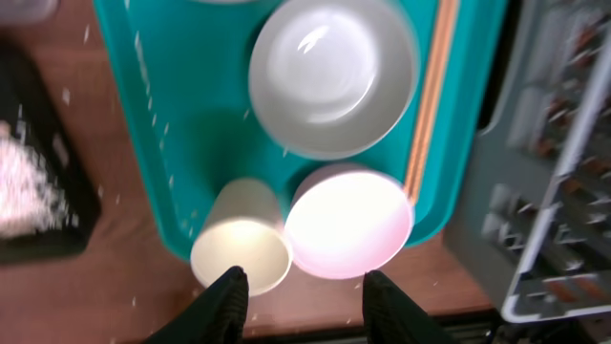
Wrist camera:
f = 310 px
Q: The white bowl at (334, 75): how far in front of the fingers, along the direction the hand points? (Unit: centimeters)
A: 19.8 cm
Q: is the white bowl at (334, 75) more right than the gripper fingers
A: yep
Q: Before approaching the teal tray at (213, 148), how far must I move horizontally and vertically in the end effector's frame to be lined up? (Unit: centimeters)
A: left by 8.4 cm; down by 3.2 cm
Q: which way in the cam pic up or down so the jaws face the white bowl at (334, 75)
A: up
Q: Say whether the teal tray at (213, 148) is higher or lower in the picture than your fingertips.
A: higher
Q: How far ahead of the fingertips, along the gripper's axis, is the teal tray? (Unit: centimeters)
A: 19.1 cm
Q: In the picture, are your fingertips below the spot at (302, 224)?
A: yep
